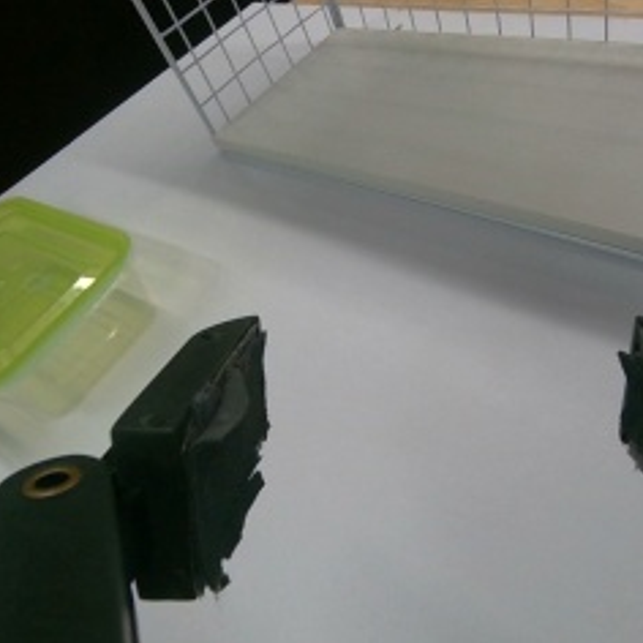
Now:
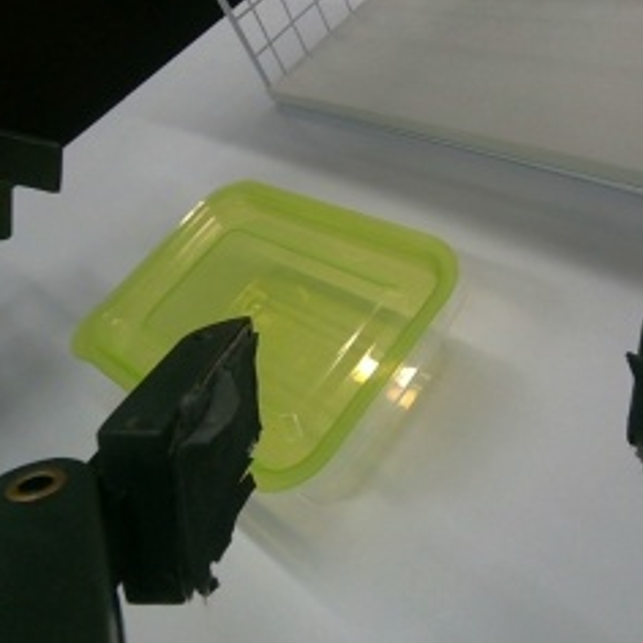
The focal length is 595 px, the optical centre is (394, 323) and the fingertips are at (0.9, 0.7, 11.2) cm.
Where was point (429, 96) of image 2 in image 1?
[363, 146]
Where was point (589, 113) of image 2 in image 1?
[506, 163]
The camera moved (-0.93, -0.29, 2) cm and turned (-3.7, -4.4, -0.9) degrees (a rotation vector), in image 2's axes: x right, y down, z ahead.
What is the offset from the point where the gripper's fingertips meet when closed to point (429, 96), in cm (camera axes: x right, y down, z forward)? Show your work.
Same point in image 1: (363, 146)
Lens distortion: small
Without the rotation = (363, 146) rotated by (3.7, 4.4, 0.9) degrees = (412, 103)
Shift in x = 412 − 429 = -17 px
Pixels from centre = 412 − 394 = 18 px
Depth = (focal length × move right − pixels from centre × move ahead) ÷ shift = (595 × (-0.93) − 18 × 2) ÷ (-17) = (-553.35 − 36) ÷ (-17) = -589.35 ÷ (-17) = 34.7 cm
Right of the camera = (x − centre x) × depth ÷ focal length = (429 − 394) × 34.7 ÷ 595 = 2.0 cm
Down from the camera = (y − centre y) × depth ÷ focal length = (96 − 323) × 34.7 ÷ 595 = -13.2 cm
Offset = (right, down, depth) − fingertips = (2.0, -13.2, 34.7) − (0.9, 0.7, 11.2) = (1.1, -13.9, 23.5) cm
If I closed now, would that point be between the fingertips? no
